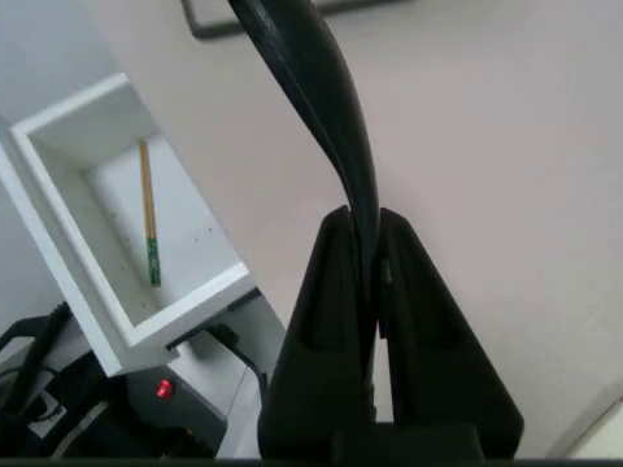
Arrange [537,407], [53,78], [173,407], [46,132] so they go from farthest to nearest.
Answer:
[53,78], [173,407], [46,132], [537,407]

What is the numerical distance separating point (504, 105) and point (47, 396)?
88.3 cm

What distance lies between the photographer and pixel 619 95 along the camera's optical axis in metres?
0.27

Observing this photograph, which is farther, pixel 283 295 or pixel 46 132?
pixel 46 132

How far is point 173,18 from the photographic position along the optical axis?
0.895 feet

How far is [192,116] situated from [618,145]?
270 millimetres

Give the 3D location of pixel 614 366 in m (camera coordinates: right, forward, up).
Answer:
(0.171, 0.227, -0.075)

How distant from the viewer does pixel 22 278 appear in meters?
1.03

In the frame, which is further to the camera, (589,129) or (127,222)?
(127,222)

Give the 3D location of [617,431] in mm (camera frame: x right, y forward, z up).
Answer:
(160, 210, -104)

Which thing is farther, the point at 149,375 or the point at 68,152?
the point at 149,375

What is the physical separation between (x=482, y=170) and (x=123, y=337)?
43.9cm

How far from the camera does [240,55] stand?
26.7 centimetres

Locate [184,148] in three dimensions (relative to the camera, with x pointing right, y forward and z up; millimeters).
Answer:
(-74, 252, 50)

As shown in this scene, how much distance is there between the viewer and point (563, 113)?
264 mm

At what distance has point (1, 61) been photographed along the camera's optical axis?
3.641 ft

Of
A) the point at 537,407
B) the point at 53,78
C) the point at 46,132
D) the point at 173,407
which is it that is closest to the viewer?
the point at 537,407

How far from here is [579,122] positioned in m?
0.26

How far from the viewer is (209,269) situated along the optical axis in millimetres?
650

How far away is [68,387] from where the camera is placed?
0.79 m

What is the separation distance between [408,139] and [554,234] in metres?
0.10

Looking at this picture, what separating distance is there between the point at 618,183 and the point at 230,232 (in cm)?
24.2

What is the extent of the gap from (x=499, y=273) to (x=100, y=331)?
0.42 metres
